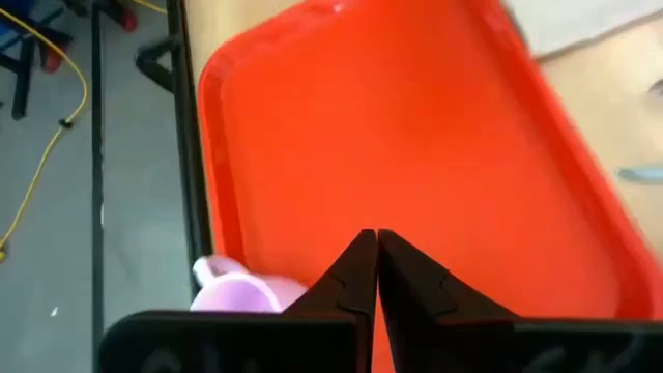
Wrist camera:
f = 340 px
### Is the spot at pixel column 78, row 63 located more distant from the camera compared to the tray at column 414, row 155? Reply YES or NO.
YES.

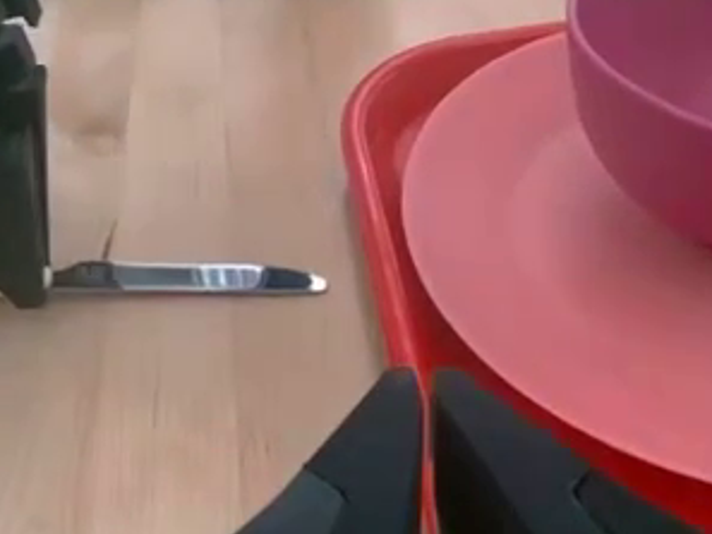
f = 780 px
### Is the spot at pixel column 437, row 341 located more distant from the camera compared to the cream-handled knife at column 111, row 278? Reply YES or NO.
NO.

